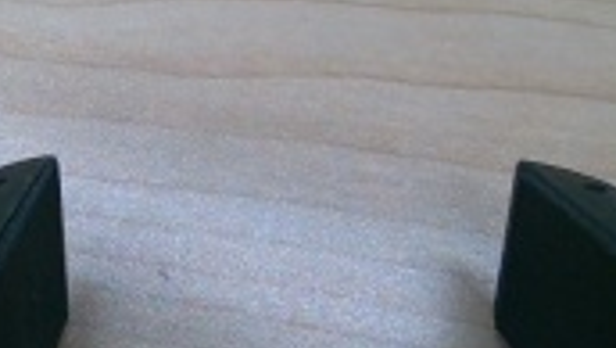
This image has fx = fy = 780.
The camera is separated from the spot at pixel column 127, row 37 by 128 millimetres.
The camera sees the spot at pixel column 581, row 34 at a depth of 139 millimetres.
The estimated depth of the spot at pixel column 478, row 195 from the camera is 120 millimetres.
